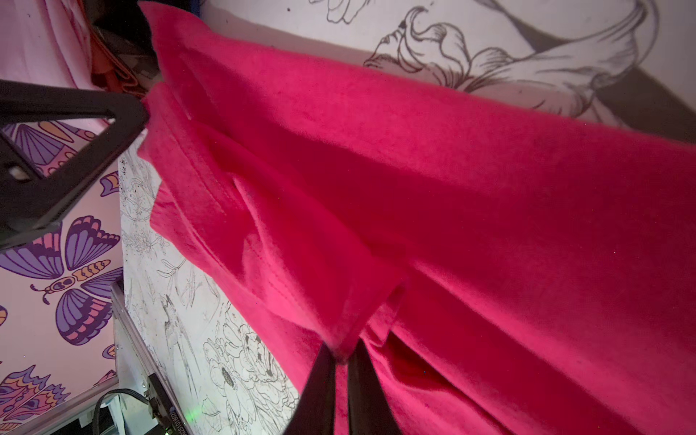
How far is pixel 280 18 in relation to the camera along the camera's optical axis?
14.4 cm

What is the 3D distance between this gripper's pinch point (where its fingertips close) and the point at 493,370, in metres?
0.059

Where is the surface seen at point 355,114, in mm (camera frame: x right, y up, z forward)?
(6, 42, 111)

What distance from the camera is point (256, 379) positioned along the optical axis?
0.231 metres

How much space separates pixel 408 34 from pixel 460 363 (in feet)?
0.435

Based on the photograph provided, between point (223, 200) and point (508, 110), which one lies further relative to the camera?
point (223, 200)

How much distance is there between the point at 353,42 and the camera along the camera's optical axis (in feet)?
0.398

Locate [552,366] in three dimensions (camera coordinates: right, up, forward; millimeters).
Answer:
(78, -53, 90)

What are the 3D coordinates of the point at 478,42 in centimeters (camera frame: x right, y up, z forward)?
(5.3, 6.2, 9.4)

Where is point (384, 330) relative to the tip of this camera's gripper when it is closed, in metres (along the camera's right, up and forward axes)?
(0.018, 0.002, 0.015)

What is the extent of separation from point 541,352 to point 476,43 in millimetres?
111

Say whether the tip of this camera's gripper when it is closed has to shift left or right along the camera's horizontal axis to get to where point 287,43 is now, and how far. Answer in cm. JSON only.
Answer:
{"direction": "left", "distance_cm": 3.3}

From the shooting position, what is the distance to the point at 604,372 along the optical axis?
0.081 meters

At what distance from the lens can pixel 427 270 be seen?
105 mm

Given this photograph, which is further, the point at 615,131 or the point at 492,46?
the point at 492,46

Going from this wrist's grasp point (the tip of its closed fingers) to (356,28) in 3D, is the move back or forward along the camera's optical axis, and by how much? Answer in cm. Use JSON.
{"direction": "forward", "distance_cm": 2.5}

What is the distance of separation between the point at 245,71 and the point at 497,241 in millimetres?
147

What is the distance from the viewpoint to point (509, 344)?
0.316 feet

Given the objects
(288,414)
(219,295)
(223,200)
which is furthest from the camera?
(219,295)

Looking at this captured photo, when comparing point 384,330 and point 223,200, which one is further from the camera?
point 223,200

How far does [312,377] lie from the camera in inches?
2.86

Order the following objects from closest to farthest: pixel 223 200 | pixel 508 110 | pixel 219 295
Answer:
pixel 508 110, pixel 223 200, pixel 219 295

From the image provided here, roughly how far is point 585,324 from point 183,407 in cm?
49.0

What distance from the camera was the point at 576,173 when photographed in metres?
0.076

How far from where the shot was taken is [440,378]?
4.29 inches

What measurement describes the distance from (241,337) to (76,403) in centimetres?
67.4

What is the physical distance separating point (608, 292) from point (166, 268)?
40.1 centimetres
